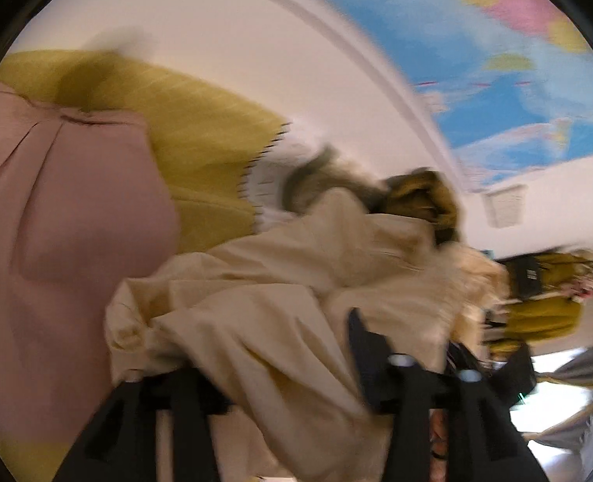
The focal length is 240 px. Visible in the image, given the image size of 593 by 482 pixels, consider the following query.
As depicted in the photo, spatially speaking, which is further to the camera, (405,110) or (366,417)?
(405,110)

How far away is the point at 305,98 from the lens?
0.605 feet

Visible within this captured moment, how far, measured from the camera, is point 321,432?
0.060m

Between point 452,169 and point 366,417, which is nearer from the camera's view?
point 366,417

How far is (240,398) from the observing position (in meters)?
0.062

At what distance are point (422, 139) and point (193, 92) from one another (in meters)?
0.236

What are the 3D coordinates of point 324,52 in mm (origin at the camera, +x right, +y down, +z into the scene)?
(20, -140, 135)

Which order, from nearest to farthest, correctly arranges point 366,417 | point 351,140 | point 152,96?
point 366,417
point 152,96
point 351,140

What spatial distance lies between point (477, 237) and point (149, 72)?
762 mm

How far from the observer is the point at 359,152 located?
26.2cm

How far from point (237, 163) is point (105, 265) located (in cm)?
15.9

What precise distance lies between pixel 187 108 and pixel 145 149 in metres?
0.055

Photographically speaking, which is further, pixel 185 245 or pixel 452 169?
pixel 452 169

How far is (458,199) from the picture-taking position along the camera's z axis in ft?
1.140

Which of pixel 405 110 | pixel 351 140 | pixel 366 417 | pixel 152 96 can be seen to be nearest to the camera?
pixel 366 417

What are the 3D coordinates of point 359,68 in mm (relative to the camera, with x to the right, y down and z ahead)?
(49, -137, 148)

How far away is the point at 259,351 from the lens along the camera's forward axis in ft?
0.227

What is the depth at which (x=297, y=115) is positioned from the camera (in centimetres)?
20.6

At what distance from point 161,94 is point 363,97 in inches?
6.76

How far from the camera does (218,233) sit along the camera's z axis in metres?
0.189

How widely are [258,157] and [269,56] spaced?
0.354ft

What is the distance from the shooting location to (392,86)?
161mm

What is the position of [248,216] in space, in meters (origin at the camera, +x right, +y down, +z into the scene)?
(-0.043, -0.023, 0.214)
